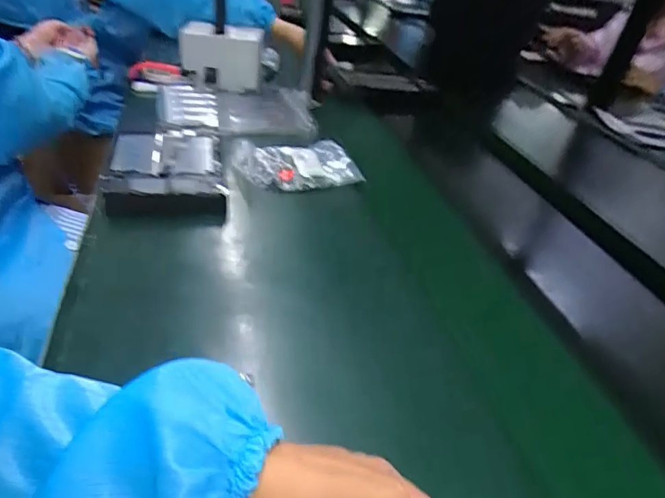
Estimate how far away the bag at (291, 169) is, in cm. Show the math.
Endpoints: (236, 169), (355, 163)
Real size ≈ 18.6 cm
Size in the image = √((355 - 236)² + (169 - 163)²) = 119 px
Focal length ≈ 470 px
Distance from the camera = focal length × real size / size in the image = 470 × 18.6 / 119 = 73.5 cm
